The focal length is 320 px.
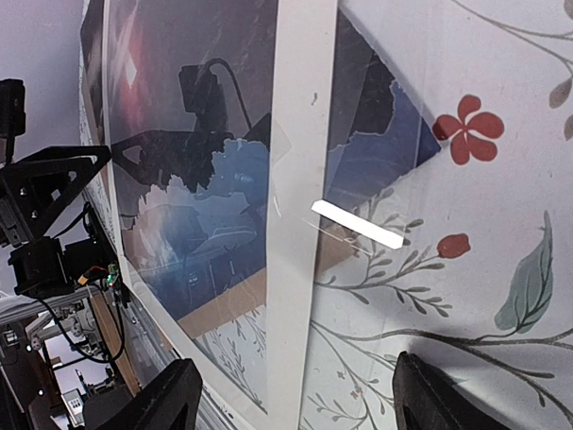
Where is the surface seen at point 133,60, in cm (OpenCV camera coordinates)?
(-11.5, -11.6, 20.4)

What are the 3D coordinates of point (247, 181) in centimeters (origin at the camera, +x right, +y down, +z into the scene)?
(-1.6, -1.4, 13.1)

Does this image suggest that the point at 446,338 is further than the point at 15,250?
No

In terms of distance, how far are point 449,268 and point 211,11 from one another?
0.139m

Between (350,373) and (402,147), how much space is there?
8.7 centimetres

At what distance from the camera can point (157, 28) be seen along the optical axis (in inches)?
6.53

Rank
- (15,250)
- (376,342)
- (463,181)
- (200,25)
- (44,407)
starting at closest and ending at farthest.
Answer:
(463,181)
(376,342)
(200,25)
(15,250)
(44,407)

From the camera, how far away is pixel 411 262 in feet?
0.280

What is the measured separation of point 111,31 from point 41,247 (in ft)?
1.039

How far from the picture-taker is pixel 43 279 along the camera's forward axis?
355 mm

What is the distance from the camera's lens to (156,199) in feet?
0.710

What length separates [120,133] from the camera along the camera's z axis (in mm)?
256

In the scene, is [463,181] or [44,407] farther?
[44,407]

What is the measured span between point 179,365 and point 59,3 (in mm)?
608

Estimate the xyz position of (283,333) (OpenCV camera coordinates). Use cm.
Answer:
(-0.1, 5.4, 14.0)

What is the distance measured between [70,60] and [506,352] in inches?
25.51

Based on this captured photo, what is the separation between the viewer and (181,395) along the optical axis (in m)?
0.084

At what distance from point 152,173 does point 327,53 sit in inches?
6.45

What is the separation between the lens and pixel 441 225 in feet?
0.250

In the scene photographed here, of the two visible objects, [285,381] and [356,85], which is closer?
[356,85]

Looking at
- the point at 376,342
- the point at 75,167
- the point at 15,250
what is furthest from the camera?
the point at 15,250

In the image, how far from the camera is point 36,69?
398 millimetres

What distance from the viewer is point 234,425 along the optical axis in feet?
0.772
